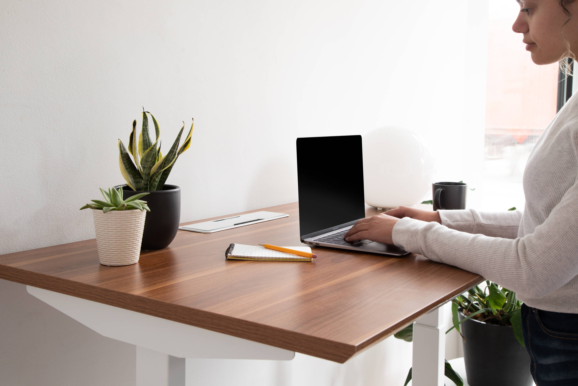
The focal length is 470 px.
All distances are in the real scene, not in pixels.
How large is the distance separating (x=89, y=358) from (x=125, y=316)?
463mm

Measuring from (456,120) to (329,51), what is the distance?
1.18m

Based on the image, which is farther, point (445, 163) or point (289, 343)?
point (445, 163)

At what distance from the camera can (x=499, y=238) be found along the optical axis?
0.77m

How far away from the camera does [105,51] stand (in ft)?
3.40

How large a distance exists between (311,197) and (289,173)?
0.62m

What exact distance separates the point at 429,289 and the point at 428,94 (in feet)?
5.97

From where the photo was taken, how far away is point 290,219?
1.30 metres

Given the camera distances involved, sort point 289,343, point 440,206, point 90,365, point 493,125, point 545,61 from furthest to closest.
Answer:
point 493,125, point 440,206, point 90,365, point 545,61, point 289,343

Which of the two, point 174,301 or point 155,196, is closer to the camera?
point 174,301

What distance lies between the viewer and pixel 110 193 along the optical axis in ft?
2.60

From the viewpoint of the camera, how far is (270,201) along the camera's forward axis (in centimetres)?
155

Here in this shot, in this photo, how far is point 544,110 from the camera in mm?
2887

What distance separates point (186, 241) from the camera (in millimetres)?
1010

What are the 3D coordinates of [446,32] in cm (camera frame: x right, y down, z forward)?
(81, -83, 241)

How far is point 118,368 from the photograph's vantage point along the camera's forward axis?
1.09m

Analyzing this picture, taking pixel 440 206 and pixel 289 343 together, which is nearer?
pixel 289 343

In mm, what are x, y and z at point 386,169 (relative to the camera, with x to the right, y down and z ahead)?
(300, -73, 1444)

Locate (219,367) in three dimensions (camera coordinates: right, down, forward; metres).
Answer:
(-0.20, 0.50, 1.35)

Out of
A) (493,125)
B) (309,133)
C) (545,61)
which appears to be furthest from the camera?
(493,125)

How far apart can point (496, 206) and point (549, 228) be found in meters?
2.41

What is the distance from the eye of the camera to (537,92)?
2896 millimetres

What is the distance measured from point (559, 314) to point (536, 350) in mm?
90
